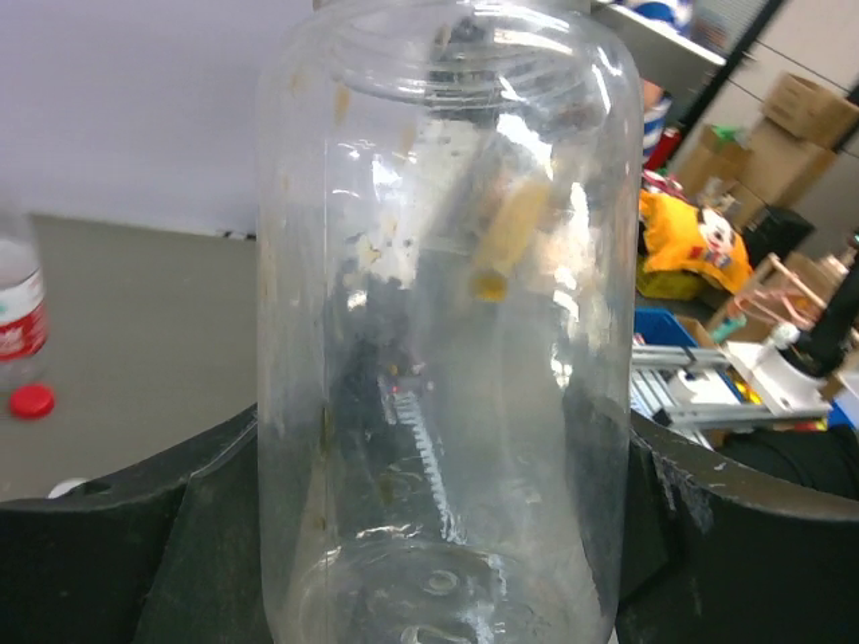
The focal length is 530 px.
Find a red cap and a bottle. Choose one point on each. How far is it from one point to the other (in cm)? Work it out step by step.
Red cap: pixel (31, 401), depth ≈ 45.5 cm
Bottle: pixel (22, 291), depth ≈ 40.8 cm
Gap across the image ≈ 9.8 cm
Depth gap = 45.5 − 40.8 = 4.7 cm
Straight-line distance = √(gap across the image² + depth gap²) = √(9.8² + 4.7²) = 10.9 cm
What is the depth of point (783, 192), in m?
3.403
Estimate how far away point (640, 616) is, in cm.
9.1
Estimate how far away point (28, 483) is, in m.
0.419
